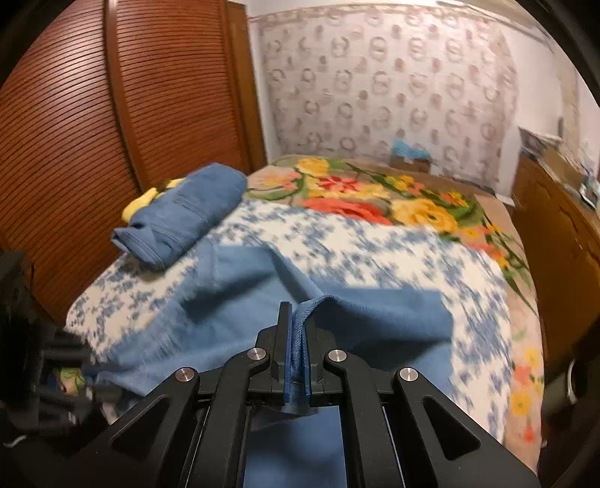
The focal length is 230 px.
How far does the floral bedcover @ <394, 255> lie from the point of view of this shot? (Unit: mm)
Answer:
Around 321 millimetres.
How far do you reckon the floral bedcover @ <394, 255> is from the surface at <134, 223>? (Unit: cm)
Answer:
Around 46 centimetres.
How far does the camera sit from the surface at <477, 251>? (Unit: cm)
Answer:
Around 30 centimetres.
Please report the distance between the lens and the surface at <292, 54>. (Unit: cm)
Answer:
Around 154 centimetres.
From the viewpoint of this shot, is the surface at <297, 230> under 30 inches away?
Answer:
Yes.
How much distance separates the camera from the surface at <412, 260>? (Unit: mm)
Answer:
Around 309 millimetres.
